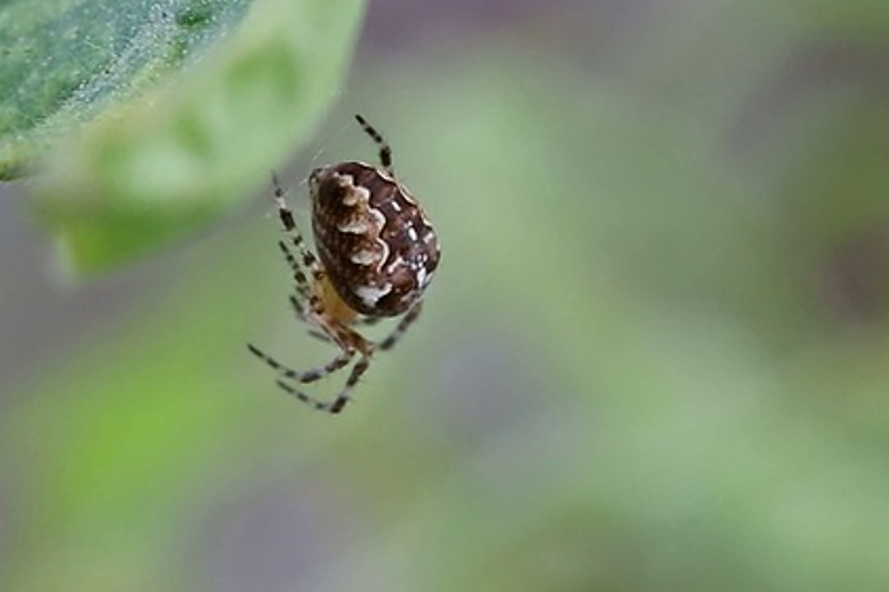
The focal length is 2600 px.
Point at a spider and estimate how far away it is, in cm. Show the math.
Pixel: (354, 266)
Edges: (325, 411), (380, 133)
Size in pixels = √((380 - 325)² + (411 - 133)²) = 283 px
Physical size ≈ 1.8 cm
Distance from the camera = focal length · physical size / size in pixels = 2600 · 1.8 / 283 = 16.5 cm
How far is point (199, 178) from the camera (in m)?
0.093
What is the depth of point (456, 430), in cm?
21.1
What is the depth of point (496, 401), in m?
0.219
